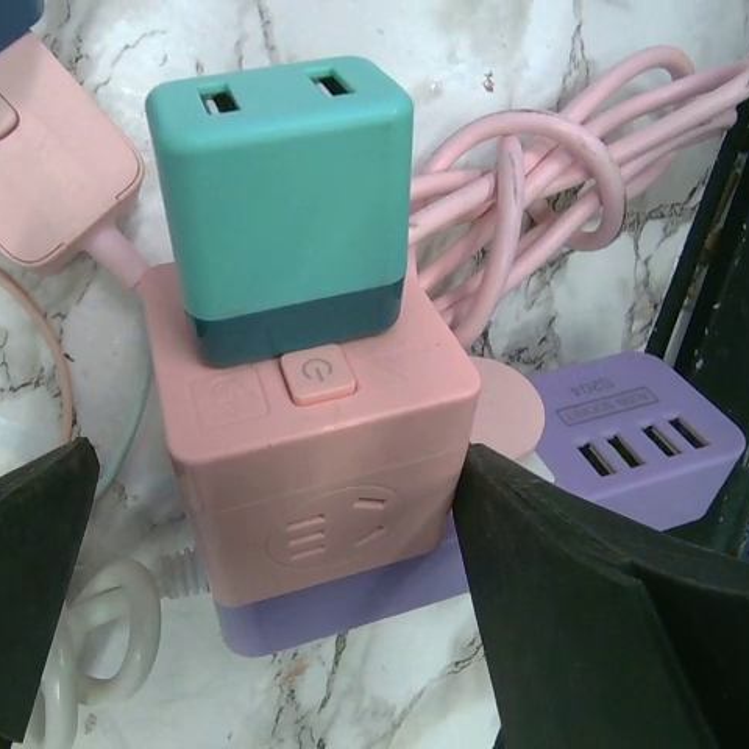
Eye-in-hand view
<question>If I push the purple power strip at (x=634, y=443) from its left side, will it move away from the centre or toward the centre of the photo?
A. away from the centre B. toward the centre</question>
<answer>A</answer>
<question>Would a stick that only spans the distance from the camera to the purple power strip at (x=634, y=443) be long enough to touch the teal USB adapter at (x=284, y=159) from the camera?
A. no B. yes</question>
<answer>B</answer>
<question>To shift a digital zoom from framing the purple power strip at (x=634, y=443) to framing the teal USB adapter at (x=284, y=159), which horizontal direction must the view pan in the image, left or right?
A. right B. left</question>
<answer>B</answer>
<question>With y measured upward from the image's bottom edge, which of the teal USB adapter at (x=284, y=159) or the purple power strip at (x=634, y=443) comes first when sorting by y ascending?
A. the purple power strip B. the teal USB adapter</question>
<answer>A</answer>
